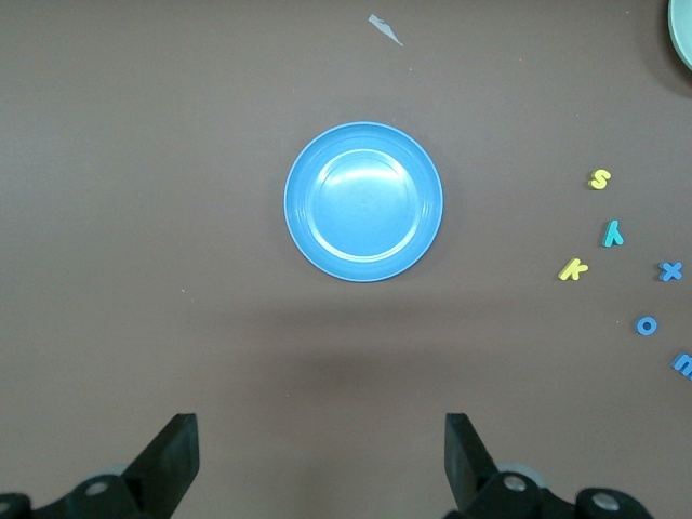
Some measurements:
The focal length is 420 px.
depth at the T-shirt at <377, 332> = no T-shirt in this image
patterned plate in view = false
